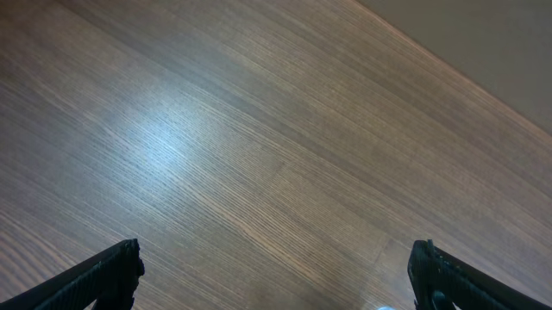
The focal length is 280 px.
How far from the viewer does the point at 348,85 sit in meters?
0.401

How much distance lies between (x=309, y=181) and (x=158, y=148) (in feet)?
0.627

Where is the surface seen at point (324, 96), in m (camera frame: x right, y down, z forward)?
(0.067, -0.083, 0.391)

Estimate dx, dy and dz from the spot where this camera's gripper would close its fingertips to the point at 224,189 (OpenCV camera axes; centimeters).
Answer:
(-6.2, 0.6, 24.5)

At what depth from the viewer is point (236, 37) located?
396mm

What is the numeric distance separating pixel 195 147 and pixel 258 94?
0.360 ft

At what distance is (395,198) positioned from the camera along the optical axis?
36.8 cm

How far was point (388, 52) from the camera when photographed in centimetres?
42.5

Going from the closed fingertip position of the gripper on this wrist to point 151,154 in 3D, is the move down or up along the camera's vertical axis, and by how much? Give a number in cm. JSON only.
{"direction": "up", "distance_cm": 3.5}

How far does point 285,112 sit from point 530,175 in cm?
37.3

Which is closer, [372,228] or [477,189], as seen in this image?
[372,228]

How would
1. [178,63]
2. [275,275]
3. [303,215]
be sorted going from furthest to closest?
[178,63] → [303,215] → [275,275]

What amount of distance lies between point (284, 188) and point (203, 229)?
10.7 cm

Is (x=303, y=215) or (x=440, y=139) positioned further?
(x=440, y=139)

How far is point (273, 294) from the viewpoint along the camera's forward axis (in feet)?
1.046

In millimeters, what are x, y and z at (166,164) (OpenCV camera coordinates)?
(-133, 11, 337)

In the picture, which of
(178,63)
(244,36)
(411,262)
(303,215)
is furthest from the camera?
(244,36)

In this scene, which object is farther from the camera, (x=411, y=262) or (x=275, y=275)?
(x=275, y=275)

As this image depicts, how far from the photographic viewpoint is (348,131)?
1.256 feet

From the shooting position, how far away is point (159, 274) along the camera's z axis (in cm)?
30.7

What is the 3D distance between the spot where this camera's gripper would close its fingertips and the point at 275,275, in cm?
25.2

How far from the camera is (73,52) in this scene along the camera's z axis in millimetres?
356

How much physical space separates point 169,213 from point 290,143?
0.170 metres

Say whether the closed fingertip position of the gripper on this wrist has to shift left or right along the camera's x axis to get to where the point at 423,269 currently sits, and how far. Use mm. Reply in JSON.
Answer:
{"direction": "right", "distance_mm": 47}

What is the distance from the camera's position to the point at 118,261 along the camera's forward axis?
8.3cm

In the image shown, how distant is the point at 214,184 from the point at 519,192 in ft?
1.407

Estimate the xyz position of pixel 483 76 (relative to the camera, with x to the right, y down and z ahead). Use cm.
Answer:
(32.2, -12.5, 43.1)
